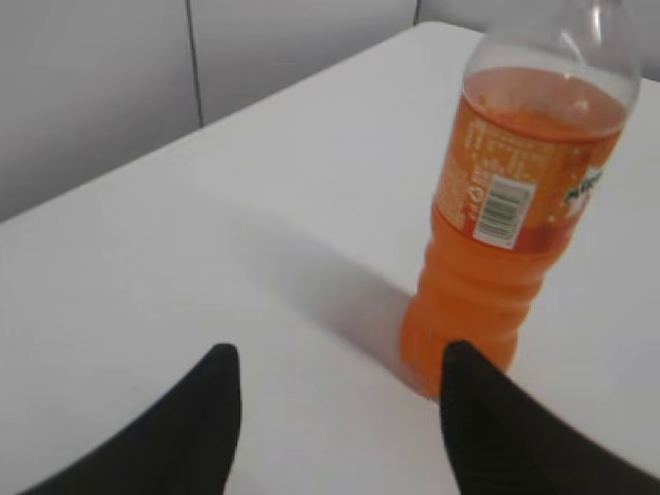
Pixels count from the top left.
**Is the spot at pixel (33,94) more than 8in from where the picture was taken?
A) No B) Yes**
B)

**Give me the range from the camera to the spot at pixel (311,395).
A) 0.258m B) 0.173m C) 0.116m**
A)

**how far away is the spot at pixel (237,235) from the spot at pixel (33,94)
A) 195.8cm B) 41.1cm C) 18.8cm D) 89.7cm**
C)

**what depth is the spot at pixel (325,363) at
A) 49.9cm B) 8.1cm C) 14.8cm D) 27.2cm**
D)

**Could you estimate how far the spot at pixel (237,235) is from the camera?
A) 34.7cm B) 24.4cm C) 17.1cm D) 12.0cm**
A)

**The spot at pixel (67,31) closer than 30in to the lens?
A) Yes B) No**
A)

